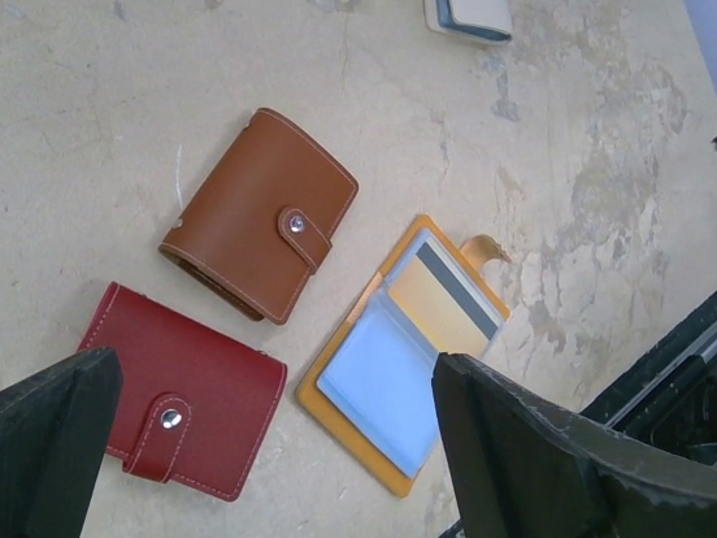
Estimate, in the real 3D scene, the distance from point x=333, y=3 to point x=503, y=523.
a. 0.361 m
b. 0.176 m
a
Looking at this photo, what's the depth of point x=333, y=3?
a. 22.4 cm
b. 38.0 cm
b
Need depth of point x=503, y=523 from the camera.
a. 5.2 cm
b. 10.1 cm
b
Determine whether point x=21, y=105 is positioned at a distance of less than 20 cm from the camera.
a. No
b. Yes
a
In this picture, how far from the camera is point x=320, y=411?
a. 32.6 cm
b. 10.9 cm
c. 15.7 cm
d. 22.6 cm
a
